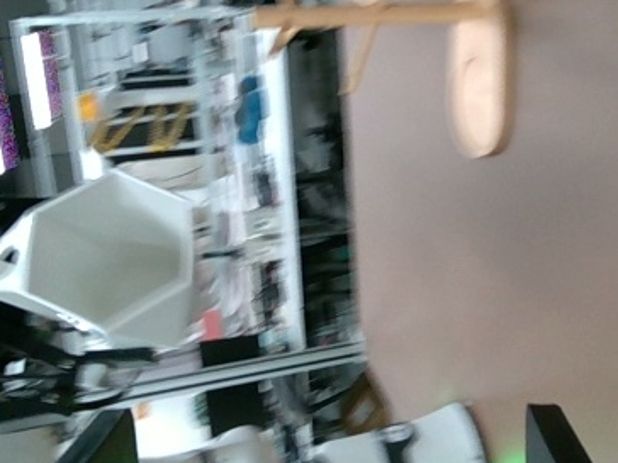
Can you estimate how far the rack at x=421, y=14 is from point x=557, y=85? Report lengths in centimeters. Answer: 19.1 centimeters
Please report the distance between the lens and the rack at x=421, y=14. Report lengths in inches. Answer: 29.9 inches
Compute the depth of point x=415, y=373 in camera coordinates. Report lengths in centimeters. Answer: 135.1 centimeters
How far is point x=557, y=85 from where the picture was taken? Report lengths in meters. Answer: 0.665 meters
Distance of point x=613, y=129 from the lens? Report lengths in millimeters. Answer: 586 millimeters
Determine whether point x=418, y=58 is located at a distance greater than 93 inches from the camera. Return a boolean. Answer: False
